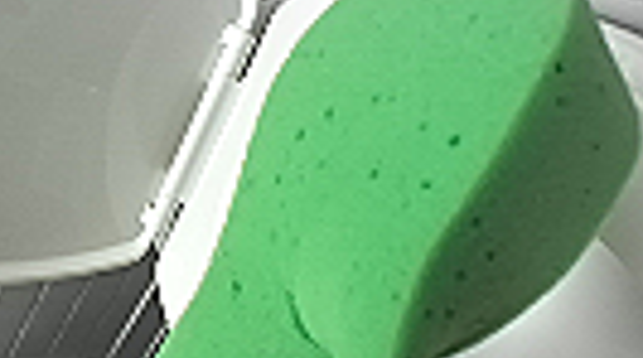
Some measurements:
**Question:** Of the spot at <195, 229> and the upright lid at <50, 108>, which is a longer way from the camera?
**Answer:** spot at <195, 229>

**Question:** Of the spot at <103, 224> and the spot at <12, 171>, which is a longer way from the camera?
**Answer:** spot at <103, 224>

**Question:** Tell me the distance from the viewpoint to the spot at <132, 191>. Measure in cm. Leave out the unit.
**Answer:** 38.3

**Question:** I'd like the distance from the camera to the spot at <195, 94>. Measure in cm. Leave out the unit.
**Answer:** 38.1

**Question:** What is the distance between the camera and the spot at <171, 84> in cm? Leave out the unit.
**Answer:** 36.6

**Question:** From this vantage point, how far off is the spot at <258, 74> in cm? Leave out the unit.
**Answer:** 37.5

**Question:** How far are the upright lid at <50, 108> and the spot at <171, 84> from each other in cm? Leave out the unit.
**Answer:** 9.8

